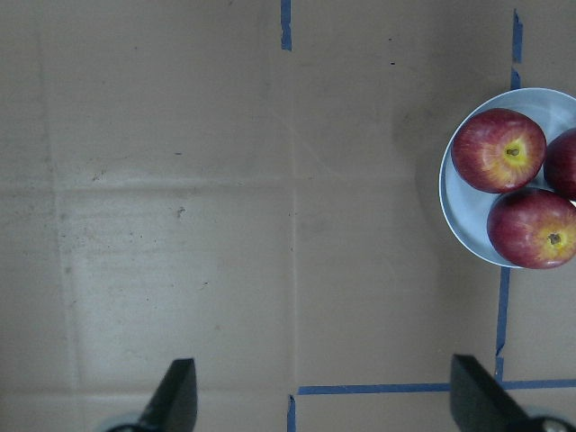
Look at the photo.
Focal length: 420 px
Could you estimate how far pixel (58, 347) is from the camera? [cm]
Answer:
It's roughly 45.7 cm from the lens.
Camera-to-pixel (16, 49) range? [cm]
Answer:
I'd estimate 41.4 cm.
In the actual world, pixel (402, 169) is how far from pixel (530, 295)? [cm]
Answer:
Approximately 20.1 cm.
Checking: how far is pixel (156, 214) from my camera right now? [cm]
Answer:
Roughly 43.8 cm from the viewpoint.
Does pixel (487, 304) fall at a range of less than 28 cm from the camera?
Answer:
no
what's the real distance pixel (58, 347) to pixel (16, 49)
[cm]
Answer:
That's roughly 31.6 cm.
